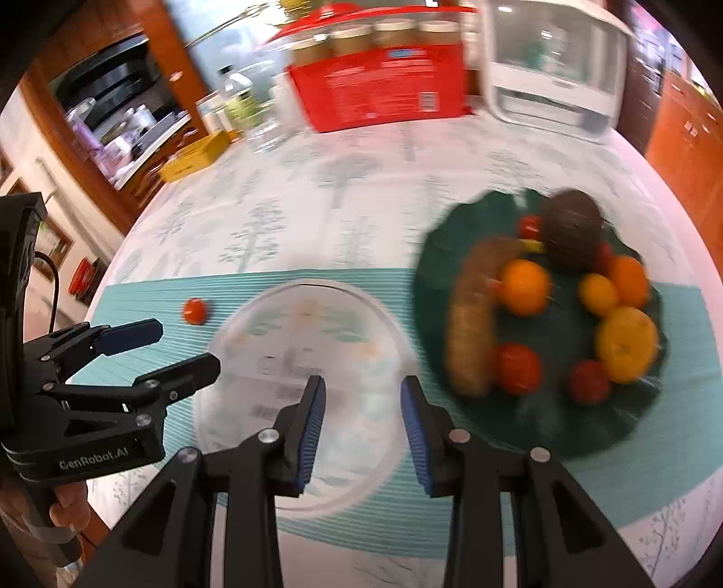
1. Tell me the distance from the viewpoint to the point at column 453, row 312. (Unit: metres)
About 0.174 m from the camera.
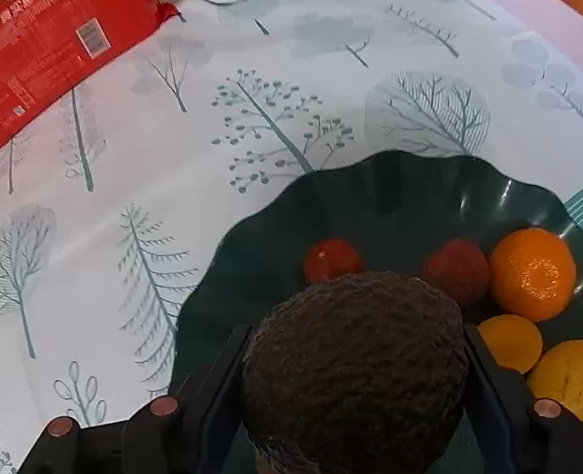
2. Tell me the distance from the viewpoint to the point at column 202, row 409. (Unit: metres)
About 0.077 m from the camera.
